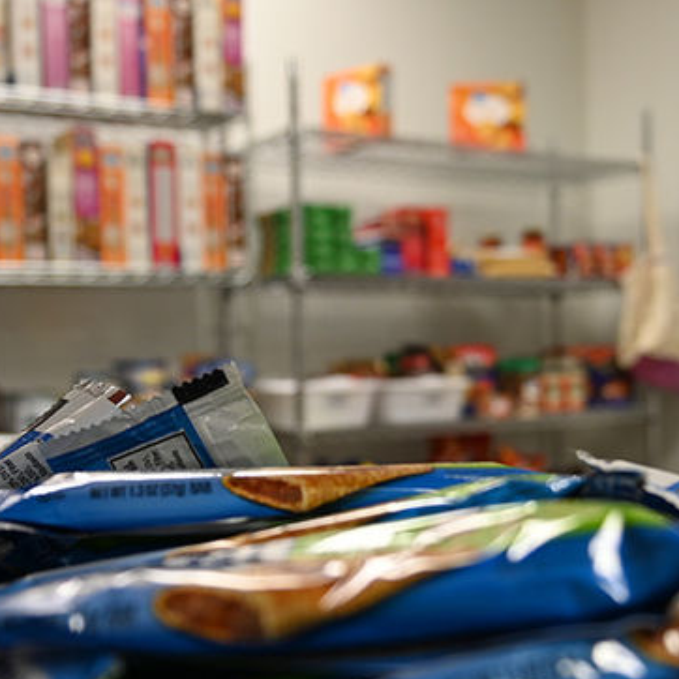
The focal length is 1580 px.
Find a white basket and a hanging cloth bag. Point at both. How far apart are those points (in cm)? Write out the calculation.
White basket: at (321, 402), depth ≈ 322.1 cm
Hanging cloth bag: at (655, 310), depth ≈ 354.2 cm
Gap across the image ≈ 75.6 cm
Depth gap = 354.2 − 322.1 = 32.1 cm
Distance = √(gap across the image² + depth gap²) = √(75.6² + 32.1²) = 82.1 cm
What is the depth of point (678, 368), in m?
3.626
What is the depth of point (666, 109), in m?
3.786
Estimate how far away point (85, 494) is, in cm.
123.2
